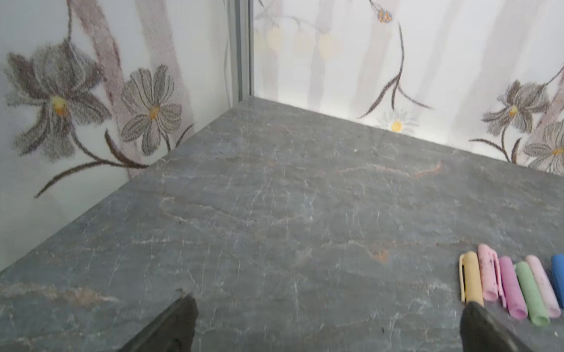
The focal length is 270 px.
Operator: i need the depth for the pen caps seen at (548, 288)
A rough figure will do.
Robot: 21 cm.
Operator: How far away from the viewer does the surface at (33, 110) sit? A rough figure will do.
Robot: 27 cm.
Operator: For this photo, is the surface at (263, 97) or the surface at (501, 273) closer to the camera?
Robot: The surface at (501, 273).
